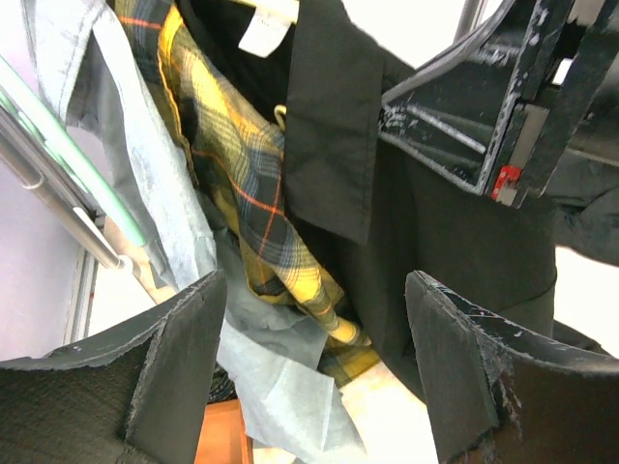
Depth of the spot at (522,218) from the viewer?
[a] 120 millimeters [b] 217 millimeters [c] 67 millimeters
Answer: b
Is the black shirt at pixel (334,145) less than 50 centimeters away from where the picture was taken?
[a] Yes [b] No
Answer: a
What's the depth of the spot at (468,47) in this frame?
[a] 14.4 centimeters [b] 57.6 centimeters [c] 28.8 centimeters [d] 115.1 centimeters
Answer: a
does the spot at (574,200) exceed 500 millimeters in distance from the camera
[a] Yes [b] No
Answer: a
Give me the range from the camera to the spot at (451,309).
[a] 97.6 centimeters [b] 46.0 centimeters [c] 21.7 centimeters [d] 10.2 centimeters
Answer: d
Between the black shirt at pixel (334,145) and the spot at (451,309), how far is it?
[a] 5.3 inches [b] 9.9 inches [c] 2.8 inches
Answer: a
